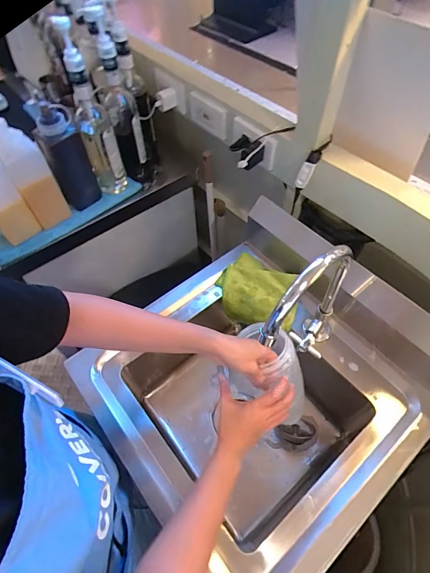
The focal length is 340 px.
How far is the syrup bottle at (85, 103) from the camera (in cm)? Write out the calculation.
Opposite edges: (53, 15), (118, 193)
Real size ≈ 42.0 cm
Size in the image = √((118 − 53)² + (193 − 15)²) = 189 px
Depth = focal length × real size ÷ size in the image = 340 × 42.0 ÷ 189 = 75.6 cm
